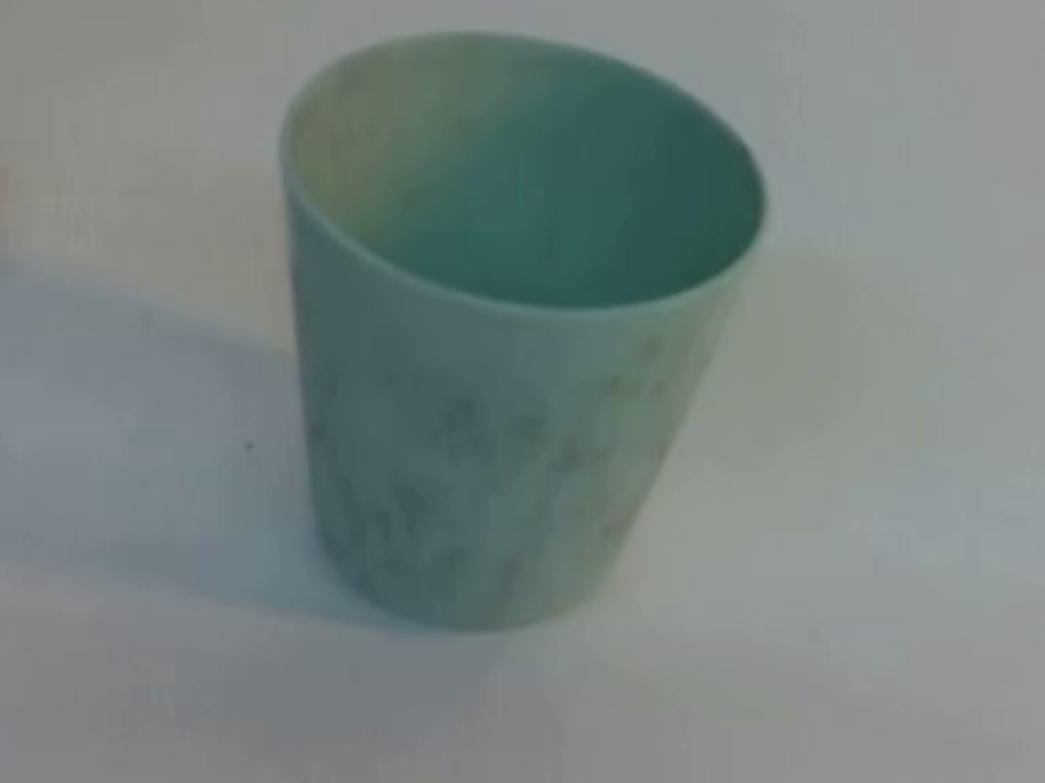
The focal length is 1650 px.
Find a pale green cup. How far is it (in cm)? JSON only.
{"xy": [511, 326], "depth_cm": 24.0}
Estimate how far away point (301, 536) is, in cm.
31.7
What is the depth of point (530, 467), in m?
0.270
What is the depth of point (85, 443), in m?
0.325
